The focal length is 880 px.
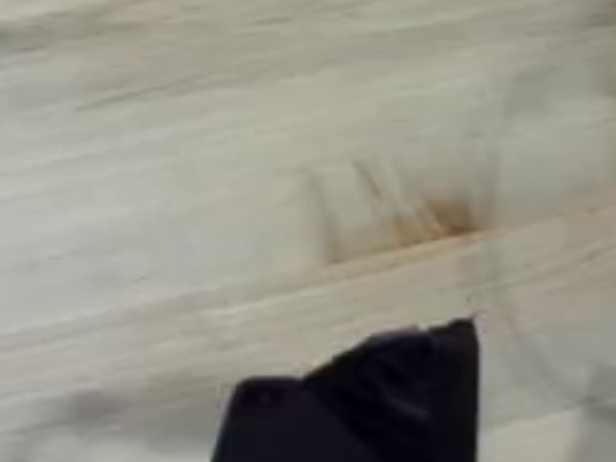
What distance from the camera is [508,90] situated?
1.401 feet

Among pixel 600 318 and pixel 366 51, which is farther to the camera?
pixel 366 51

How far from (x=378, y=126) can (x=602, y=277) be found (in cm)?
13.0

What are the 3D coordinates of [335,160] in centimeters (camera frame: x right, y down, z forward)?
(1.4, -3.3, 41.5)

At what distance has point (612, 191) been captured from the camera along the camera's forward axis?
417 mm

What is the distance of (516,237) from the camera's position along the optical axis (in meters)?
0.410

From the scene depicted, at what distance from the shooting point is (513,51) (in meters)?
0.432

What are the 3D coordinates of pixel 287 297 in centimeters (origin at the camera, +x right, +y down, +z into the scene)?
(-0.8, 3.0, 40.0)

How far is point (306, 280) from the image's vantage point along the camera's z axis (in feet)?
1.318

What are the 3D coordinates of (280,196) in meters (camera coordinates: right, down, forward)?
(-0.011, -0.016, 0.410)

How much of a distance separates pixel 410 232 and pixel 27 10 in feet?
0.641

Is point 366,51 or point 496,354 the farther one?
point 366,51

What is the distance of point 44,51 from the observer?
1.385 feet

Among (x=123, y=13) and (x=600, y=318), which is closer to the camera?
(x=600, y=318)

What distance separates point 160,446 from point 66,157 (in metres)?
0.132

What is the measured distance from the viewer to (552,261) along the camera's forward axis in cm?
40.8

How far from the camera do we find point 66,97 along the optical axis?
0.418 metres

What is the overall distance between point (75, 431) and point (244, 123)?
0.498 ft

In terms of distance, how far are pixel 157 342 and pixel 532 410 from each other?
0.169m

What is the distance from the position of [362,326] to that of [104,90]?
0.509 ft

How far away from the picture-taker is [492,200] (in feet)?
1.356
